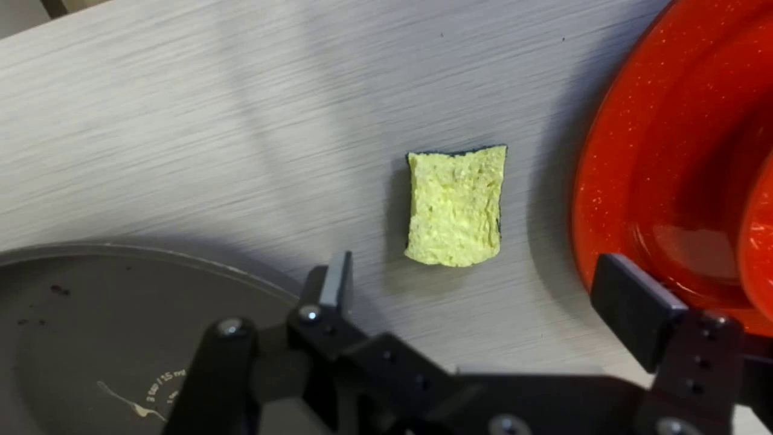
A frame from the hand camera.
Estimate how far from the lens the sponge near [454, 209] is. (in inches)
9.5 in
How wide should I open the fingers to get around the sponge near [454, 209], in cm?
4.8 cm
